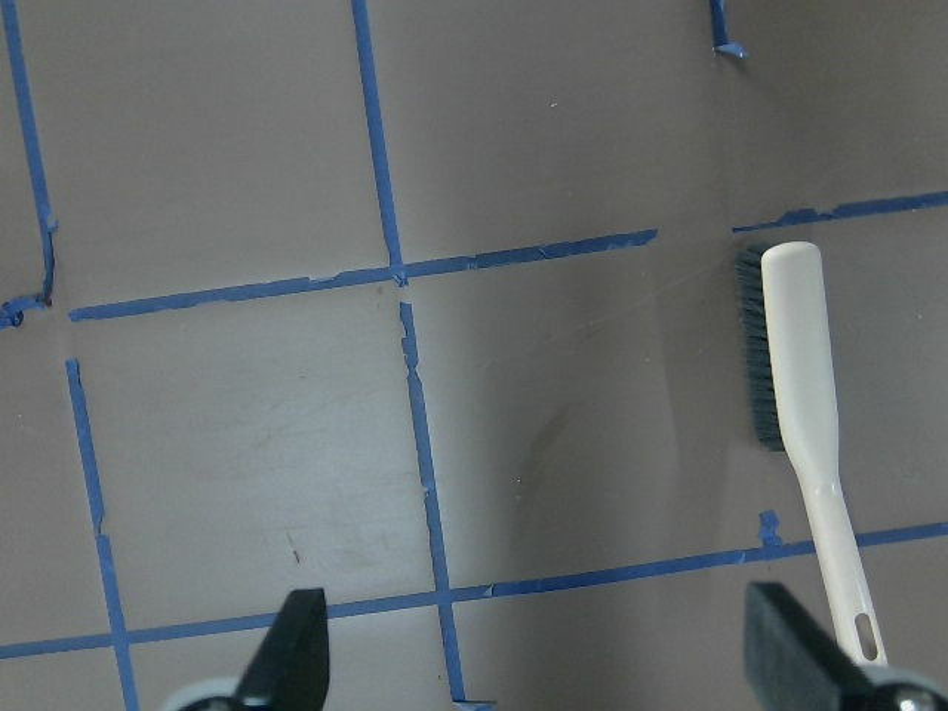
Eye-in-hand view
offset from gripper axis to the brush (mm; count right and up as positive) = [176, 77]
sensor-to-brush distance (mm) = 436
